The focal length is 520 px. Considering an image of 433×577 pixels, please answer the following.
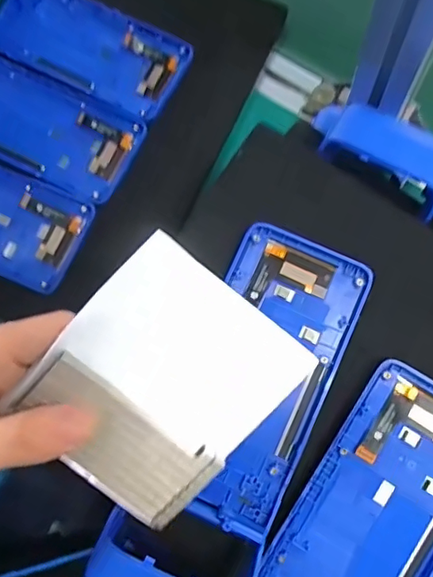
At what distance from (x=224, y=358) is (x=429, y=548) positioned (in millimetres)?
168

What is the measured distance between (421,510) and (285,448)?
3.27 inches

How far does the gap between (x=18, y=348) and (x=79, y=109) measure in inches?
10.78

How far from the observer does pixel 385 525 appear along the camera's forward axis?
29.2cm

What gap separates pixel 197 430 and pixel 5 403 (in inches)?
3.58

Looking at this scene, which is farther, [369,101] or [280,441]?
[369,101]

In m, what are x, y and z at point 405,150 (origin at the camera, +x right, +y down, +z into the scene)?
(0.116, -0.085, 0.314)

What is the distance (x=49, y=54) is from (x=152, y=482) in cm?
38.9

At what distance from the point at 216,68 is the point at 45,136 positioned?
0.160 meters

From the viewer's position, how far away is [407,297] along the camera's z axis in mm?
363

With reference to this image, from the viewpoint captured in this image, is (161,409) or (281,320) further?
(281,320)

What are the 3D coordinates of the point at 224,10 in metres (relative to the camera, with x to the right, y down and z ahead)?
(0.008, -0.237, 0.443)

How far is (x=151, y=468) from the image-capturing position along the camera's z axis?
0.252 m

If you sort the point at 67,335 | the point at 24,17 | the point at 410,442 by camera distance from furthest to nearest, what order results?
the point at 24,17, the point at 410,442, the point at 67,335

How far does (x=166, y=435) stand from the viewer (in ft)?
0.813

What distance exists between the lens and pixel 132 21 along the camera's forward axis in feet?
1.508

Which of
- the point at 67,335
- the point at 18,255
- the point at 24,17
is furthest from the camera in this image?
the point at 24,17

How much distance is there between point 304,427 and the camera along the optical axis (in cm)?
30.0

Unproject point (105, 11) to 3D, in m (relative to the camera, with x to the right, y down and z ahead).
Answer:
(-0.097, -0.243, 0.461)

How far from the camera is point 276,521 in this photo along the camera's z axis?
294 mm

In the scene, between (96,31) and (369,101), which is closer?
(369,101)

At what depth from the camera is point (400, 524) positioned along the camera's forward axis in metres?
0.291

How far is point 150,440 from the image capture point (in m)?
0.248
